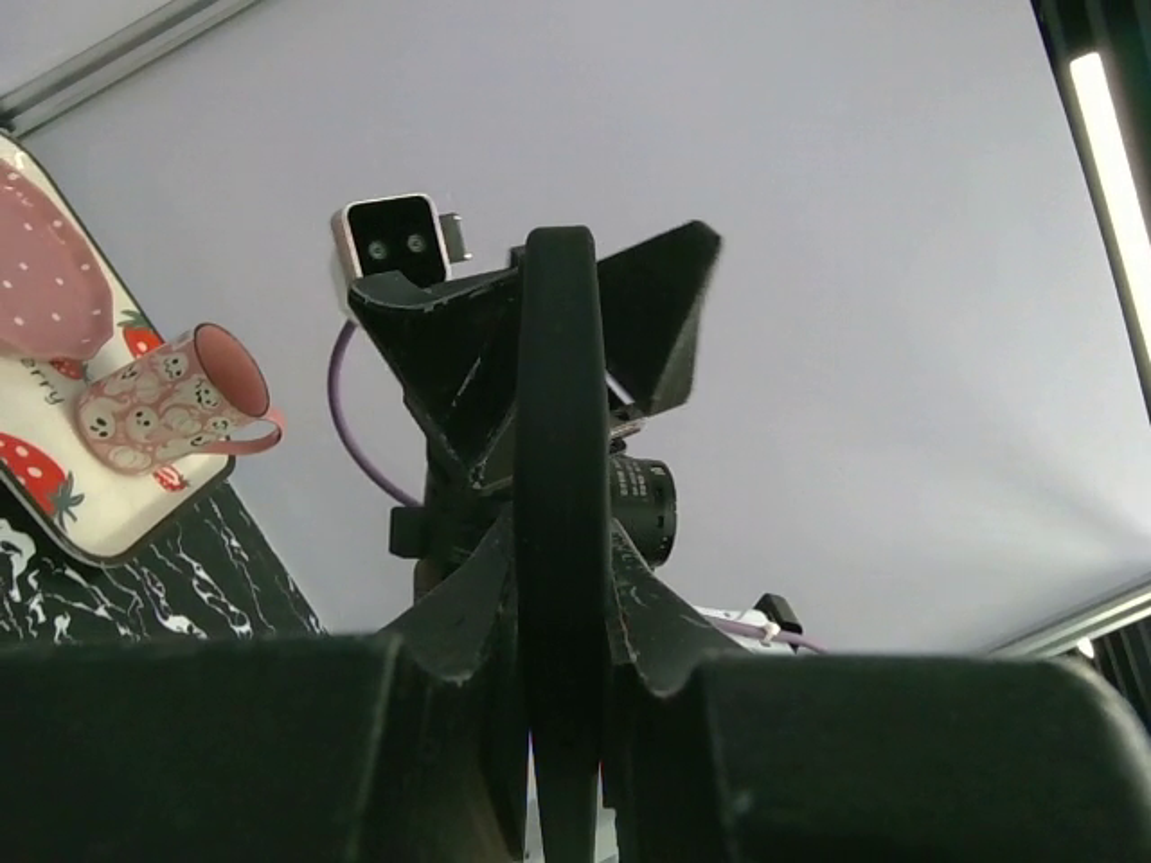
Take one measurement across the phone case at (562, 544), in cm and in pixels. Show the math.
Real size ≈ 1.2 cm
Opposite edges: (515, 544), (608, 544)
Apparent size = 608 - 515 = 93 px
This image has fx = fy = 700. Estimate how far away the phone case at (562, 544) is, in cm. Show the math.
Distance from the camera = focal length · real size / apparent size = 700 · 1.2 / 93 = 9.0 cm
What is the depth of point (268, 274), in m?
0.74
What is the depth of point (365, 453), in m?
0.78
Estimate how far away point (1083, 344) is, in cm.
77.1
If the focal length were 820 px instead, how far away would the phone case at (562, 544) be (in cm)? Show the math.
Distance from the camera = focal length · real size / apparent size = 820 · 1.2 / 93 = 10.6 cm
